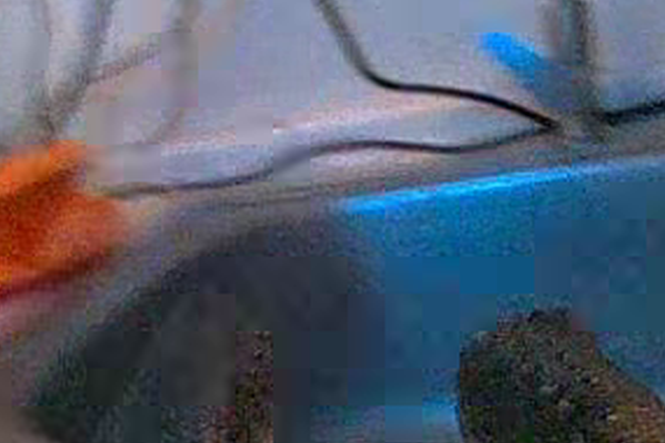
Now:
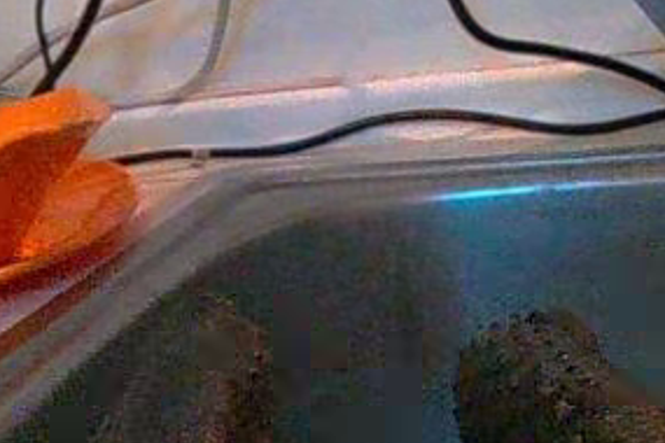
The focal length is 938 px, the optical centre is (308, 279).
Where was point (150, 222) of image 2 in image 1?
[135, 237]
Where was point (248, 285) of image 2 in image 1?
[211, 279]
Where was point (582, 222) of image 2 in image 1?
[462, 217]
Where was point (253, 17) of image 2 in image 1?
[204, 77]
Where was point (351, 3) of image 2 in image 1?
[281, 62]
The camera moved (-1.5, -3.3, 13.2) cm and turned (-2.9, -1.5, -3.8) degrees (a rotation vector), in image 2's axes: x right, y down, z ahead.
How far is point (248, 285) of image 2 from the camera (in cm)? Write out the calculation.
Same point in image 1: (211, 279)
Lens distortion: small
Corrected for the turn = (211, 279) rotated by (2.9, 1.5, 3.8) degrees = (237, 226)
Shift in y = 226 − 285 = -59 px
Pixels from centre = 226 − 279 = -53 px
Depth = (focal length × move down − pixels from centre × move ahead) / shift = (938 × (-3.3) − (-53) × 13.2) / (-59) = (-3095.4 − (-699.6)) / (-59) = -2395.8 / (-59) = 40.6 cm
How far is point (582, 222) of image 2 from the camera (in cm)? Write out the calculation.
Same point in image 1: (462, 217)
Lens distortion: small
Corrected for the turn = (462, 217) rotated by (2.9, 1.5, 3.8) degrees = (493, 180)
Shift in x = 493 − 582 = -89 px
Pixels from centre = 493 − 308 = 185 px
Depth = (focal length × move right − pixels from centre × move ahead) / shift = (938 × (-1.5) − 185 × 13.2) / (-89) = (-1407 − 2442) / (-89) = -3849 / (-89) = 43.2 cm
